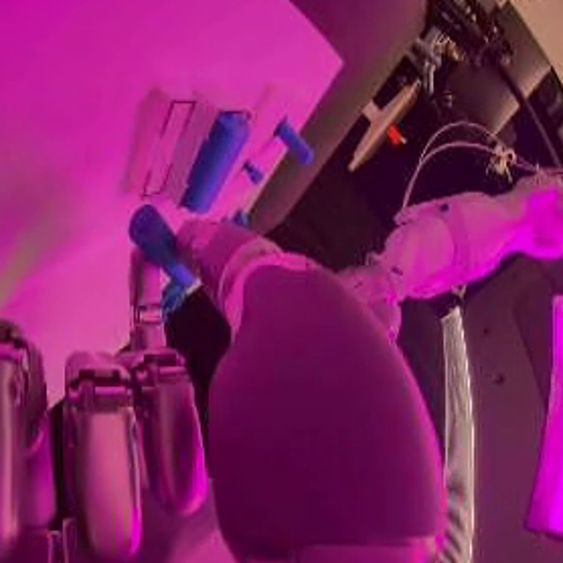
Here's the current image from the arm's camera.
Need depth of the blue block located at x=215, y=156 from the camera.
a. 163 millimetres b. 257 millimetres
a.
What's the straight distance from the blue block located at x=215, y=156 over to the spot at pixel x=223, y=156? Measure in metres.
0.005 metres
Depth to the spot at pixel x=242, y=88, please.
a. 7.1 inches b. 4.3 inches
a.
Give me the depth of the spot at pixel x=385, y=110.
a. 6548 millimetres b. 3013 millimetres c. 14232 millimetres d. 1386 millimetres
d.
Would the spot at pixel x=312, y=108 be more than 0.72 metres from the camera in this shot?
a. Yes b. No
b.
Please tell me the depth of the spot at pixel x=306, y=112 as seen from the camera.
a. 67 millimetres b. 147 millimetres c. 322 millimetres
c.
